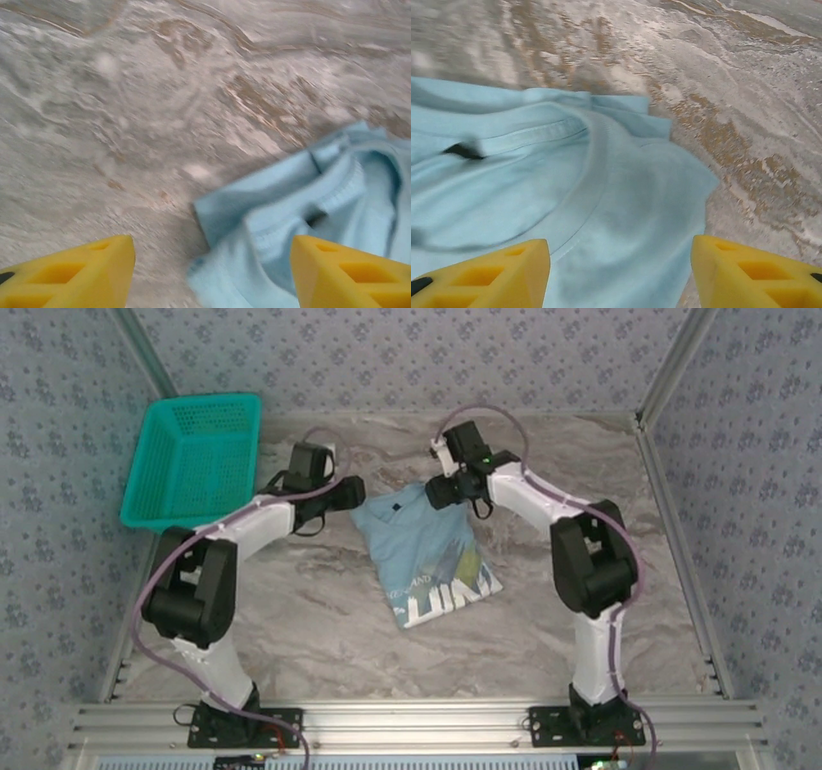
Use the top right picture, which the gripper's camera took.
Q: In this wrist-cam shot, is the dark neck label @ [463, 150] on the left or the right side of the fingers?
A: Left
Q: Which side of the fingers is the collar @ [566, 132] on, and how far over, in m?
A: Left 0.034m
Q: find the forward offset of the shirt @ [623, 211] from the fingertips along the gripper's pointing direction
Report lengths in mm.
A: 51mm
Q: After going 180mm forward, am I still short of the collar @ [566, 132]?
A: No
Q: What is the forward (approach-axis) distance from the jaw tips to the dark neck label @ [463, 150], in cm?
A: 8.0cm
